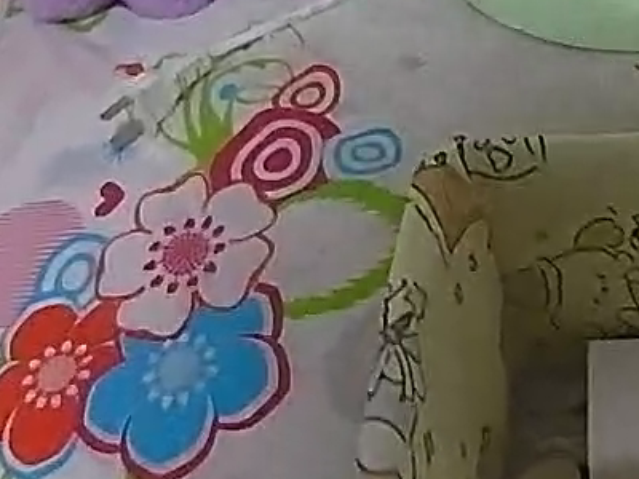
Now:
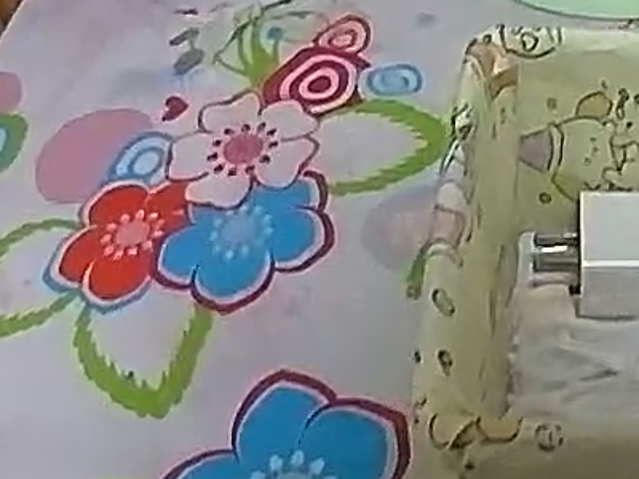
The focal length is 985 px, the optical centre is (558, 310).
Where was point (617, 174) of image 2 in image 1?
[637, 315]
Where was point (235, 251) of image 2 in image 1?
[173, 398]
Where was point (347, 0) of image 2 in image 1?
[314, 43]
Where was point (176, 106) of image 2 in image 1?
[111, 196]
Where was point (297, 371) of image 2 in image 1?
out of view
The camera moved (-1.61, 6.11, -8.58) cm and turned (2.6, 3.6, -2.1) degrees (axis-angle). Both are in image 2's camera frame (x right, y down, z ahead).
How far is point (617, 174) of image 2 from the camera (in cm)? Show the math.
Match in image 1: (637, 315)
Lens distortion: small
With the camera's turn undone = (637, 315) rotated by (-2.6, -3.6, 2.1) degrees = (574, 361)
Parallax in y = 361 - 174 = 187 px
Pixels from centre = 361 - 310 = 51 px
Depth = (focal length * move down - pixels from centre * move ahead) / parallax = (985 * 6.11 - 51 * (-8.58)) / 187 = (6018.35 - (-437.58)) / 187 = 6455.93 / 187 = 34.5 cm
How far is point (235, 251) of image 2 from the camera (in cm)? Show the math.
Match in image 1: (173, 398)
Lens distortion: too large to triangulate
Depth by eye ~ 37.7 cm
